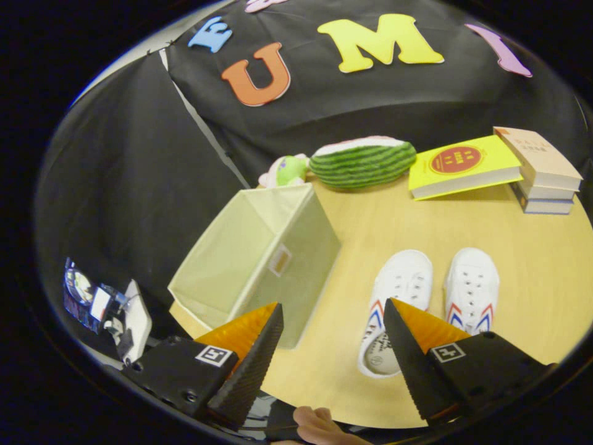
- less depth (the watermelon plush near (363, 162) vs the yellow book near (465, 165)): yellow book
- relative depth the point at (317, 86) wrt the round wooden bench near (400, 223) (centimeters): 16.0
- the point at (435, 313) depth (centimeters): 20.1
- depth gap the point at (365, 135) vs the point at (416, 96) (centimeters): 20.4
- the point at (349, 120) depth (from camera) (centimeters): 59.1
- the point at (243, 177) distance from lens (centimeters): 105.9
- the watermelon plush near (363, 162) to the yellow book near (465, 165) dist (centimeters): 23.9
